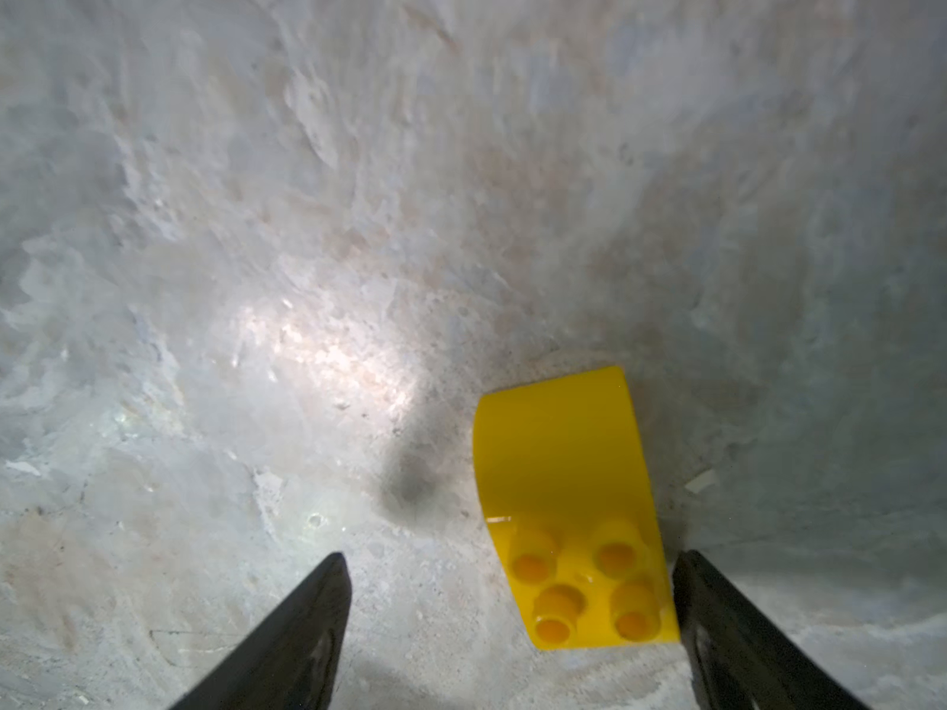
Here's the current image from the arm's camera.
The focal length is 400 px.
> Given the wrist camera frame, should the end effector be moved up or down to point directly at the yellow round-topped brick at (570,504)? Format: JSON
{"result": "up"}
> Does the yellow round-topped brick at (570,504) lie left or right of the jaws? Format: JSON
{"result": "right"}
